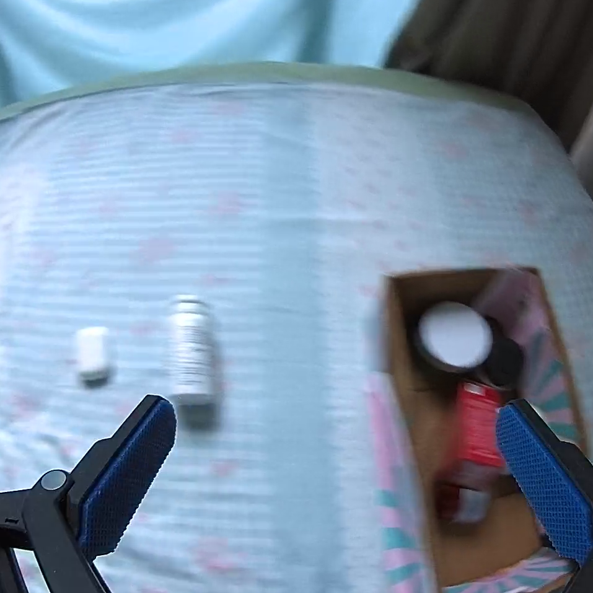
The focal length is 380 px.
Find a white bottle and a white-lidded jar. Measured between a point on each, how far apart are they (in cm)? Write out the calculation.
White bottle: at (193, 356), depth ≈ 34.6 cm
White-lidded jar: at (452, 334), depth ≈ 36.7 cm
Gap across the image ≈ 25.3 cm
Depth gap = 36.7 - 34.6 = 2.1 cm
Distance = √(gap across the image² + depth gap²) = √(25.3² + 2.1²) = 25.4 cm
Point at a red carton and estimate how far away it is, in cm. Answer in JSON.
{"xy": [476, 427], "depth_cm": 31.8}
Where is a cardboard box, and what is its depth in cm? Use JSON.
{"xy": [411, 409], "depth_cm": 28.8}
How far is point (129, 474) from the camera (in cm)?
7.5
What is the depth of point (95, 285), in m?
0.40
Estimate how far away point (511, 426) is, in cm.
9.7
